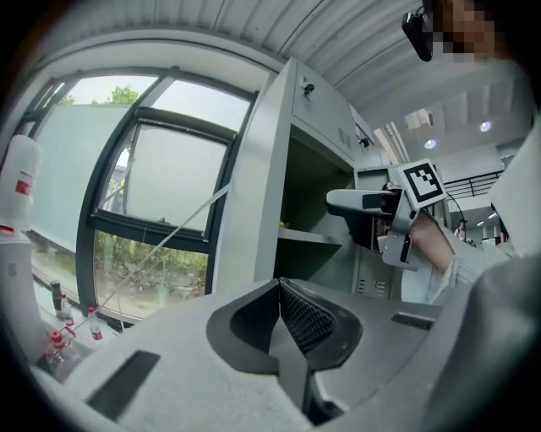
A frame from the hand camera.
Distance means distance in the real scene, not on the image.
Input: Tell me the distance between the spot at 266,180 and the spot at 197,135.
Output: 103.9 centimeters.
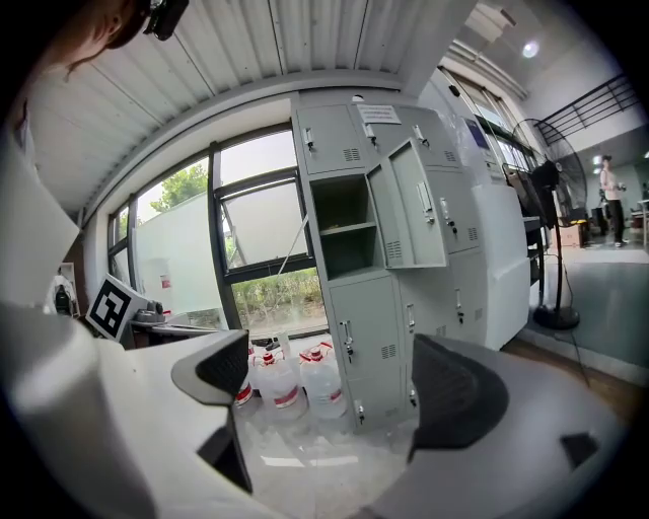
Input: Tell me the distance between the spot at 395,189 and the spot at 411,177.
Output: 6.7 centimeters.
